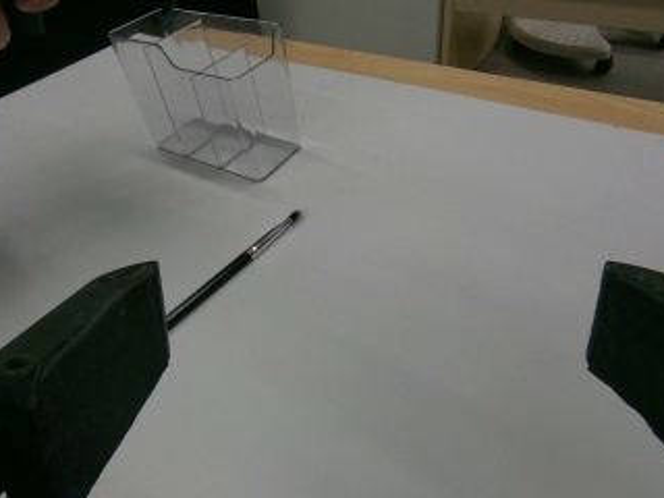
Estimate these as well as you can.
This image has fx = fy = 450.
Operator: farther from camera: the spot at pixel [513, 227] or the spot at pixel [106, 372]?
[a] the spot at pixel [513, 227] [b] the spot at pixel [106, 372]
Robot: [a]
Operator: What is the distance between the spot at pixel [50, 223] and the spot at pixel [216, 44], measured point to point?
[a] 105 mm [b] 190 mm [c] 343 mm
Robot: [b]
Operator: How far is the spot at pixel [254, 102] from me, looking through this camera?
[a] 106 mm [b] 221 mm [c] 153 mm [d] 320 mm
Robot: [d]
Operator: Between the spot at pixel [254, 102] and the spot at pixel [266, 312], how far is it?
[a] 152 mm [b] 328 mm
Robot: [a]
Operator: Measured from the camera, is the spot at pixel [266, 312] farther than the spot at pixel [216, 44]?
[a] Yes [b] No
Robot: [b]
